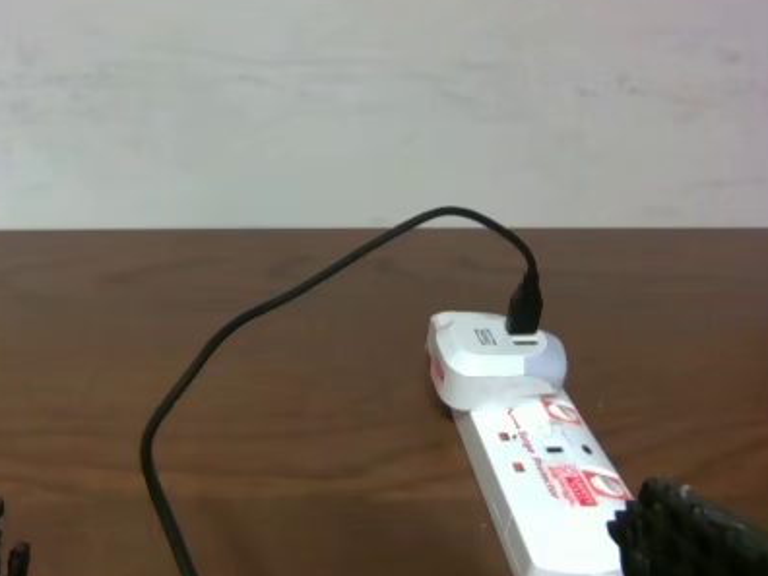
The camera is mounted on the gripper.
Prompt: If a rail moved the gripper sideways until it reached the socket, would it carry the gripper right or left in the camera image?
Response: Right.

Prompt: If the photo is revealed on screen with a downward wipe, which of the white adapter or the socket shows up first?
Response: The white adapter.

Prompt: Would taping a card over the left half of the image leave the socket mostly uncovered?
Response: Yes.

Prompt: Should the gripper head left in the camera's view if it wants to get sideways closer to the white adapter?
Response: No.

